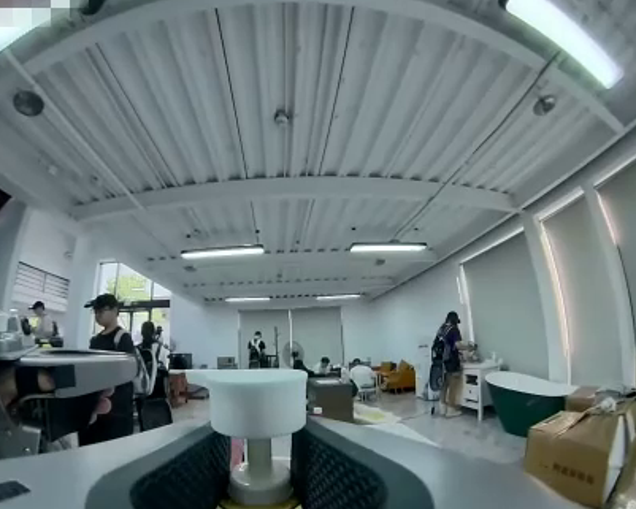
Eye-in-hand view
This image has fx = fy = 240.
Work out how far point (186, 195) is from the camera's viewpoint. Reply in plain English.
I'd say 2.16 m.
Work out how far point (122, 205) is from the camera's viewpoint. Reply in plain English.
I'd say 2.01 m.
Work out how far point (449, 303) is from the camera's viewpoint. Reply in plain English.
I'd say 4.43 m.
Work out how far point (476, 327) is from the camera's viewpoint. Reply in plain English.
I'd say 3.78 m.
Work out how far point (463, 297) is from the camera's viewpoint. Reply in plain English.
I'd say 4.10 m.
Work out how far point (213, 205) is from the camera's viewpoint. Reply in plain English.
I'd say 2.62 m.
